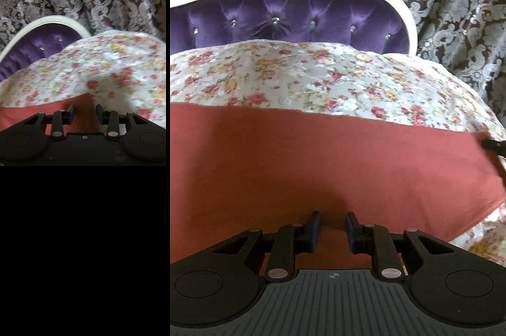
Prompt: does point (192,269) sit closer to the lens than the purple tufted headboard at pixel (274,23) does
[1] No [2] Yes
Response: 2

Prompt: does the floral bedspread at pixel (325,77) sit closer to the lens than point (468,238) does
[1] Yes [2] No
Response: 2

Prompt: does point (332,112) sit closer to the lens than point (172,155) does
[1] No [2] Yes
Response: 1

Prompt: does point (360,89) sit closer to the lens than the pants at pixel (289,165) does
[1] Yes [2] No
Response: 2

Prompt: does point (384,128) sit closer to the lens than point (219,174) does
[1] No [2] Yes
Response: 1

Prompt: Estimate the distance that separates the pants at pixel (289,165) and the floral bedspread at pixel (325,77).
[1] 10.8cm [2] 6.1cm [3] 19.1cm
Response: 3

